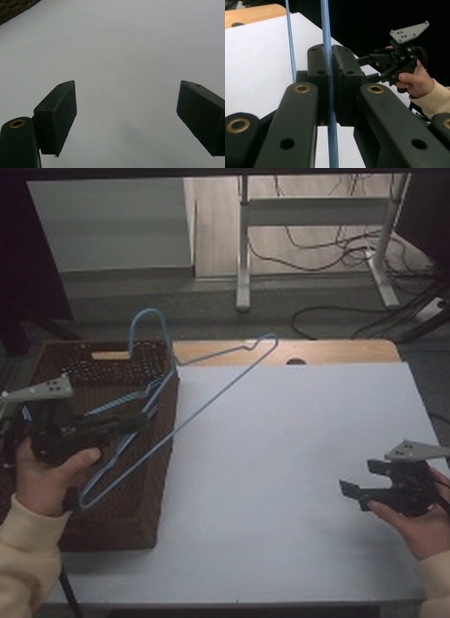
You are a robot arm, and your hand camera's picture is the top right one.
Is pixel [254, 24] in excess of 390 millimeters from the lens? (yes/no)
yes
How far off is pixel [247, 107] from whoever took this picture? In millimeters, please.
330
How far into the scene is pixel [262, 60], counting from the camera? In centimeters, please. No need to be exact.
43
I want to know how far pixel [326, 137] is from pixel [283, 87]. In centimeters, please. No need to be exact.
14
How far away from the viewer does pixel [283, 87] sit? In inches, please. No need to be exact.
16
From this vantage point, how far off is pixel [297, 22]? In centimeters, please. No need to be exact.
64
